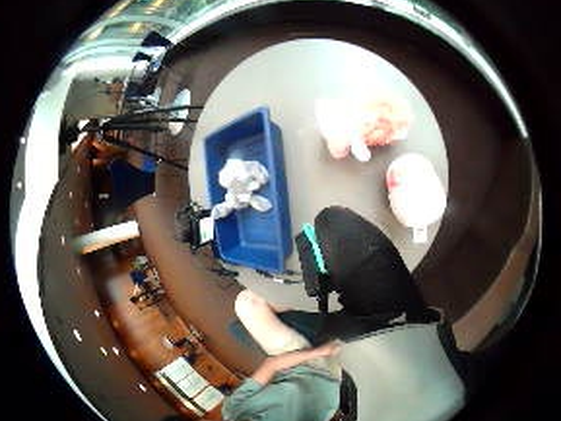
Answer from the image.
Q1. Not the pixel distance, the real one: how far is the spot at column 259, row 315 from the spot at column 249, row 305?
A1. Close to 5.3 cm.

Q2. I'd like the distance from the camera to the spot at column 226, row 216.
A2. Roughly 44.4 cm from the viewpoint.

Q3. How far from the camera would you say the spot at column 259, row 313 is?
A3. Looks like 50.5 cm.

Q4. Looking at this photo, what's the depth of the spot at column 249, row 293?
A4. About 55.3 cm from the camera.

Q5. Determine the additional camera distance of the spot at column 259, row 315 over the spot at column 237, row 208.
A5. Roughly 7.3 cm.

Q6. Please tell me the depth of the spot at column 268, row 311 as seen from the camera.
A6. 52.2 cm, roughly.

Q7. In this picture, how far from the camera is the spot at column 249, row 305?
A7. 52.0 cm from the camera.

